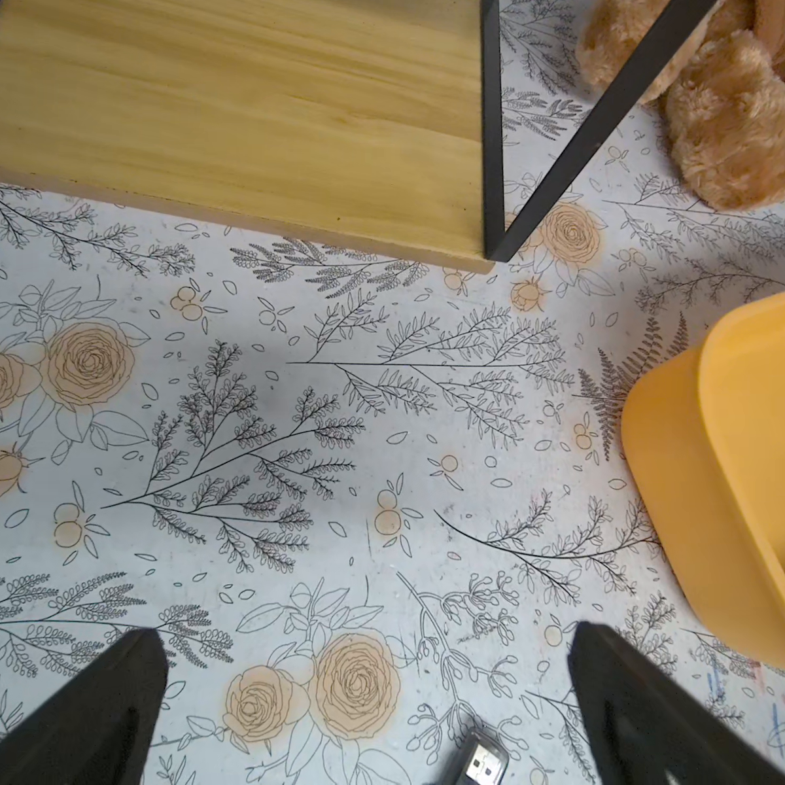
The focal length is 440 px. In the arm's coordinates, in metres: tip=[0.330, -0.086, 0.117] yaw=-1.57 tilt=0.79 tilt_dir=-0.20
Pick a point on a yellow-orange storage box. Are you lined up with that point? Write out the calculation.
Yellow-orange storage box: at (675, 468)
Going straight down, the gripper lands at: (310, 590)
Offset right in the image ≈ 0.161 m
Offset up in the image ≈ 0.048 m
Image right, in the arm's axes = (cos(yaw), sin(yaw)) = (cos(-1.57), sin(-1.57)) = (0.001, -1.000)
Image up, in the arm's axes = (-sin(yaw), cos(yaw)) = (1.000, 0.001)
Move = offset right · image right + offset up · image up = 0.161 · (0.001, -1.000) + 0.048 · (1.000, 0.001) = (0.048, -0.161) m
Target = tip + move = (0.330, -0.086) + (0.048, -0.161) = (0.378, -0.247) m
Length of the move = √(0.048² + (-0.161)²) = 0.168 m
Lined up (within 0.02 m)? 0.168 ≥ 0.02, so no
